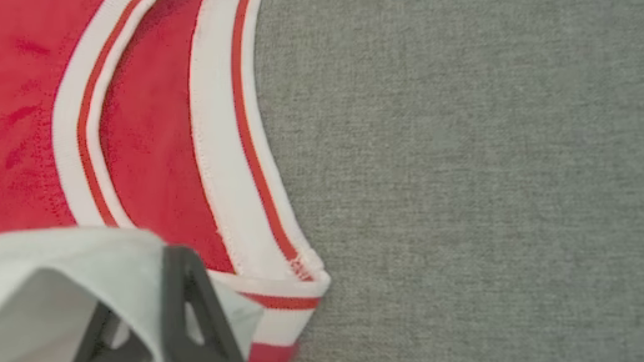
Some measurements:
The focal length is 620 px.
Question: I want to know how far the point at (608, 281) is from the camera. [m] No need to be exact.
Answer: Looks like 0.18 m.

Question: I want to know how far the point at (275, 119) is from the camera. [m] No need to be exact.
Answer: Looks like 0.21 m.

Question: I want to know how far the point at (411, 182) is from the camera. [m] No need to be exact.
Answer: Looks like 0.20 m.

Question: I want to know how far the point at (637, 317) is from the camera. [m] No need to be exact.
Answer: Looks like 0.18 m.

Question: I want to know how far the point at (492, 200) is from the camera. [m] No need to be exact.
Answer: Looks like 0.19 m.

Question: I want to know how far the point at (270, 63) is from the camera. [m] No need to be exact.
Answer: Looks like 0.22 m.

